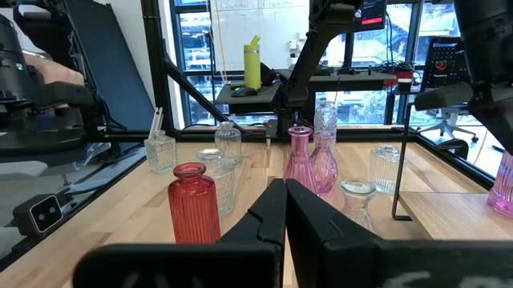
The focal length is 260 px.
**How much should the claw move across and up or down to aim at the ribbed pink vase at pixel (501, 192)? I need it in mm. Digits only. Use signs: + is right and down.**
(+302, +122)

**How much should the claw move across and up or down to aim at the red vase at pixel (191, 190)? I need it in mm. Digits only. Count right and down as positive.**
(-86, +86)

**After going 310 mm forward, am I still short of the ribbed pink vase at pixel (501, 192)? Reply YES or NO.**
NO.

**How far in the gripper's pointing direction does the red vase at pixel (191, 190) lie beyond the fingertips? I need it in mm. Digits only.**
143

